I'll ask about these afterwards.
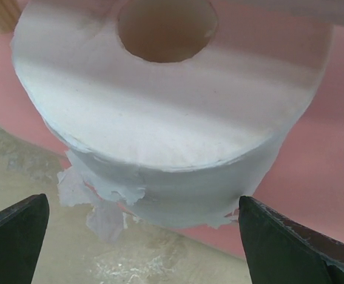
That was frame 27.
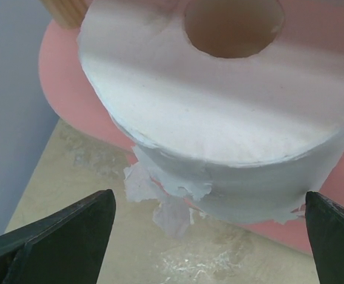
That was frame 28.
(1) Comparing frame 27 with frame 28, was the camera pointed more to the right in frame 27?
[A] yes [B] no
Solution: A
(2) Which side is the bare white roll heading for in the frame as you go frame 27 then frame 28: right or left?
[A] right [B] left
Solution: A
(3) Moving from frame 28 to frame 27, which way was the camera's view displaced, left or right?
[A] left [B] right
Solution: B
